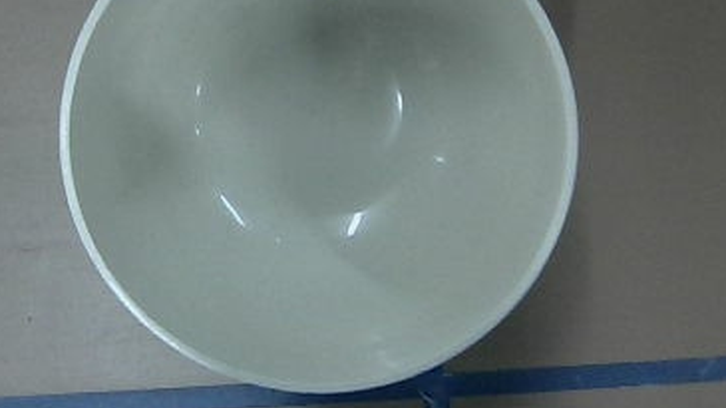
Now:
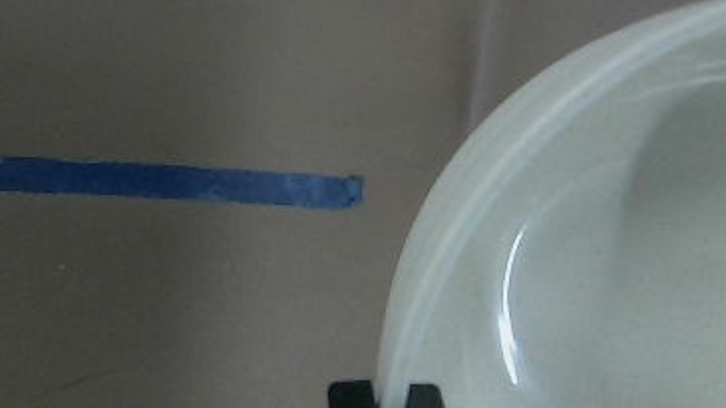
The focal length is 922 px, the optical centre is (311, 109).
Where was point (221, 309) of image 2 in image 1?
out of view
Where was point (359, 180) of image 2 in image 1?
out of view
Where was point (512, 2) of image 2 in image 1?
out of view
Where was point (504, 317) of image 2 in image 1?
out of view
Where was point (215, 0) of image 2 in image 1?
out of view
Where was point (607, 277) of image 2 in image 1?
out of view
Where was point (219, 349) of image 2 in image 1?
out of view
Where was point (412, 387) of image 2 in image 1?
on the gripper
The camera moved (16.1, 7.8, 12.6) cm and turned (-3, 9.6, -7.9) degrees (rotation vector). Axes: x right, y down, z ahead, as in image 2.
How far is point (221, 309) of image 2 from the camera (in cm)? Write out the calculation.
In image 1: out of view, so can't triangulate
Estimated depth ≈ 27.0 cm
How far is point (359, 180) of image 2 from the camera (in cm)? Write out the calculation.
In image 1: out of view, so can't triangulate
Estimated depth ≈ 26.7 cm
